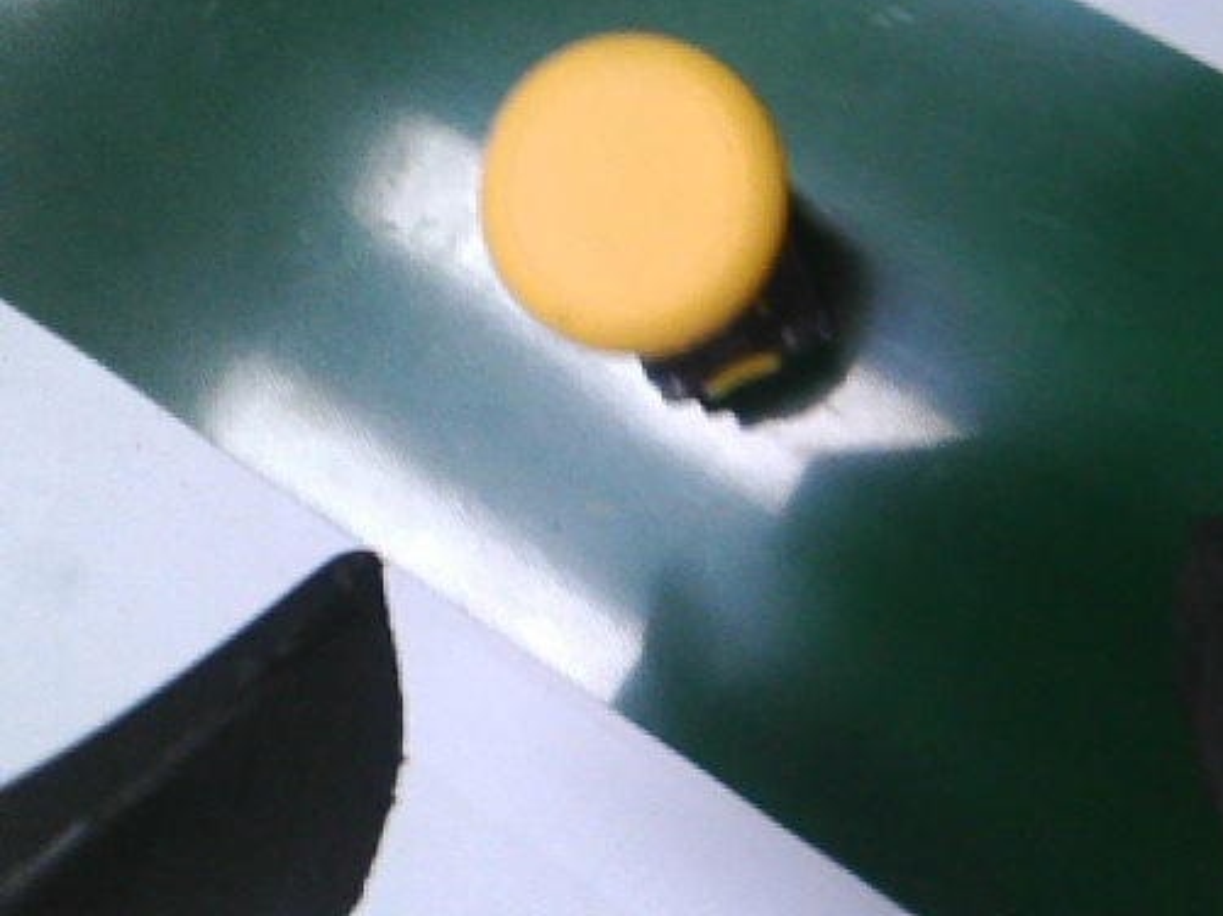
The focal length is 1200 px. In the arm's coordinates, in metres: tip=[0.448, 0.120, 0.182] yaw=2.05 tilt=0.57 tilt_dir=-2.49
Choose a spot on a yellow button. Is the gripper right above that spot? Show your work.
Yellow button: pixel (638, 164)
Spot straight below the gripper: (861, 594)
Offset right in the picture ≈ -0.018 m
Offset up in the picture ≈ 0.051 m
Picture right, in the arm's axes = (cos(yaw), sin(yaw)) = (cos(2.05), sin(2.05)) = (-0.461, 0.887)
Picture up, in the arm's axes = (-sin(yaw), cos(yaw)) = (-0.887, -0.461)
Move = offset right × picture right + offset up × picture up = -0.018 × (-0.461, 0.887) + 0.051 × (-0.887, -0.461) = (-0.037, -0.039) m
Goal = tip + move = (0.448, 0.120) + (-0.037, -0.039) = (0.411, 0.081) m
Length of the move = √((-0.037)² + (-0.039)²) = 0.054 m
Lined up (within 0.02 m)? 0.054 ≥ 0.02, so no
